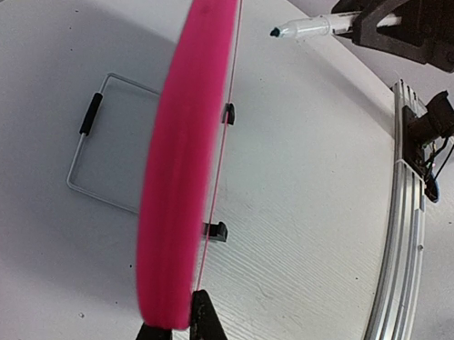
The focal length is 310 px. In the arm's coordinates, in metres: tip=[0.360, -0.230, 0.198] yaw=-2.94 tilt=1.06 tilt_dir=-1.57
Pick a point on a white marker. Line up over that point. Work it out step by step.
White marker: pixel (336, 24)
Going straight down, the gripper lands at: (113, 311)
Error right in the image ≈ 0.058 m
Error up in the image ≈ 0.110 m
Image right, in the arm's axes = (cos(yaw), sin(yaw)) = (cos(-2.94), sin(-2.94)) = (-0.980, -0.200)
Image up, in the arm's axes = (-sin(yaw), cos(yaw)) = (0.200, -0.980)
Move = error right · image right + error up · image up = 0.058 · (-0.980, -0.200) + 0.110 · (0.200, -0.980) = (-0.035, -0.119) m
Target = tip + move = (0.360, -0.230) + (-0.035, -0.119) = (0.325, -0.349) m
Distance to move = √((-0.035)² + (-0.119)²) = 0.124 m
Lined up to begin with (within 0.02 m)? 0.124 ≥ 0.02, so no
